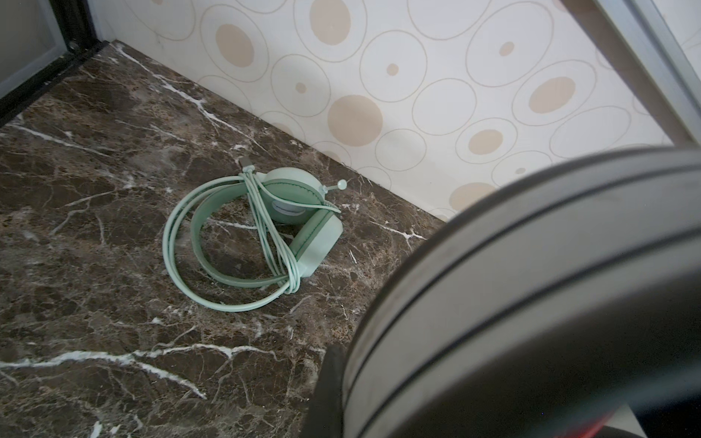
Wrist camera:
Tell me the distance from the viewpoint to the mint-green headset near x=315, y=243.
13 inches
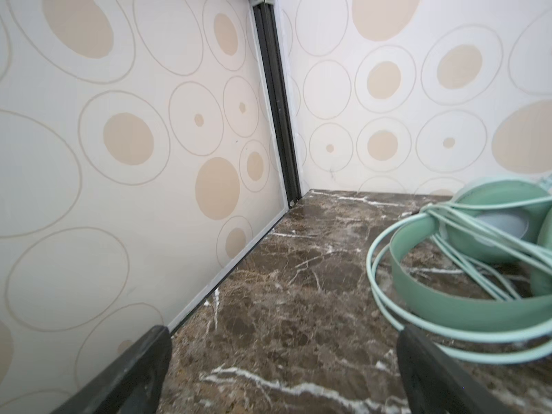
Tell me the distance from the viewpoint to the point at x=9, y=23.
8 inches
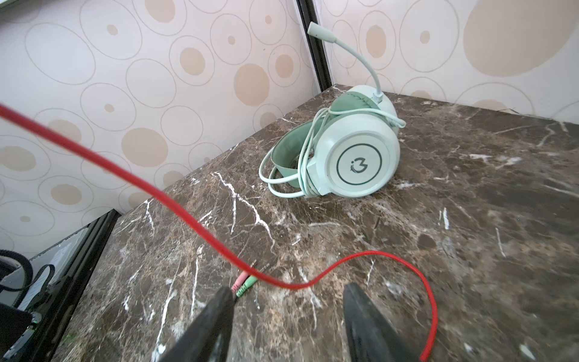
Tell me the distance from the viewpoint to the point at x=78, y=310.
13 inches
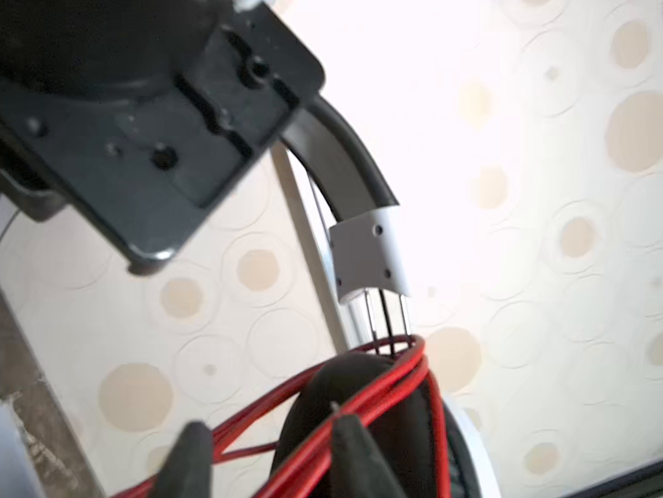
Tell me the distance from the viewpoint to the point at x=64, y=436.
23 inches
